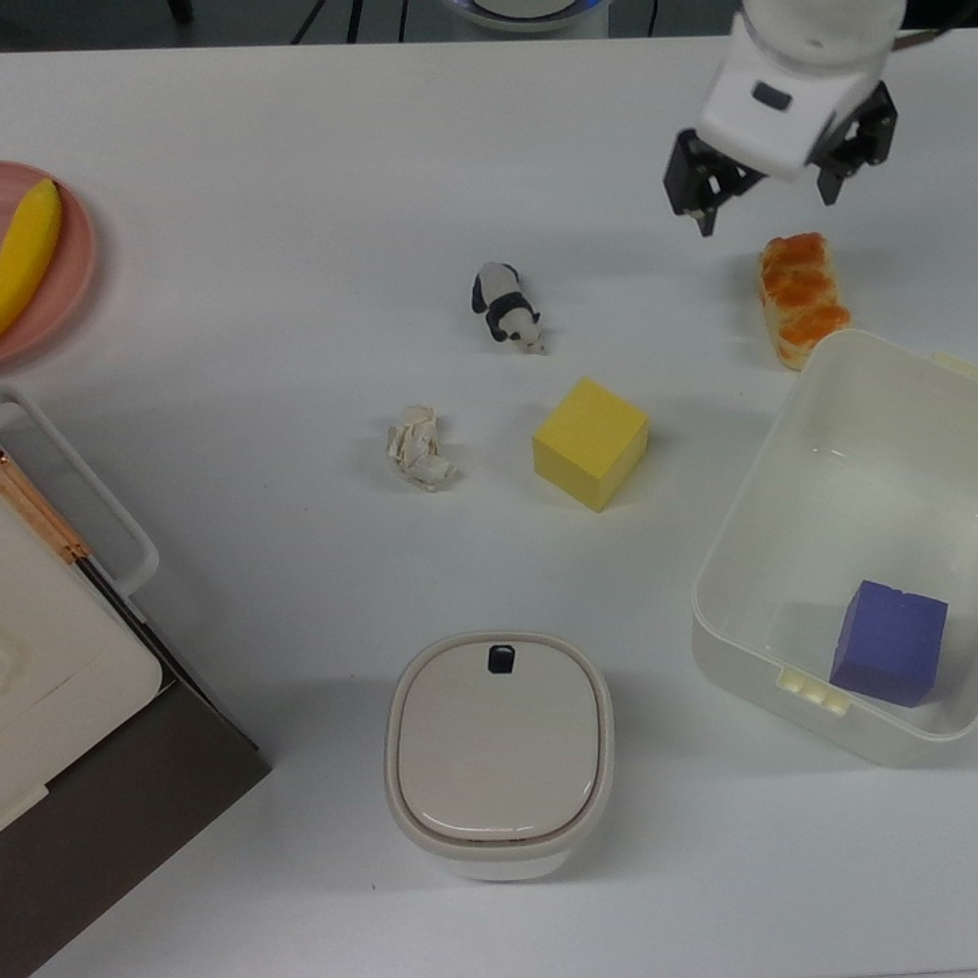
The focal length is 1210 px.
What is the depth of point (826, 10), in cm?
60.8
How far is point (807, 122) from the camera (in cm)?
65.6
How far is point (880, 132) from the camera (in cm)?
79.0
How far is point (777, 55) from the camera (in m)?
0.652
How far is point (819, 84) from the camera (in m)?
0.655
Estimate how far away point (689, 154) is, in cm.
76.3
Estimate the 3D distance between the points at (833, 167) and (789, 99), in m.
0.157
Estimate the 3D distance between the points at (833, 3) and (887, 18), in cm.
4.7
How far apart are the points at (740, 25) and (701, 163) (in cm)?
11.0
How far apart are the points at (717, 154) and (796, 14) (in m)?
0.153
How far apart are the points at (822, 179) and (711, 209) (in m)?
0.096
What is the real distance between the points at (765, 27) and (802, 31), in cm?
2.3
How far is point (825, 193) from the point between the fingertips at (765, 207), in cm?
4.4
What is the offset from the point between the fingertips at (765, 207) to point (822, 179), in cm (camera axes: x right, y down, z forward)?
4.0, -1.9, -0.3
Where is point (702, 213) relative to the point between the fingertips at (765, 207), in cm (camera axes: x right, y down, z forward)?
-4.7, 1.2, -3.2
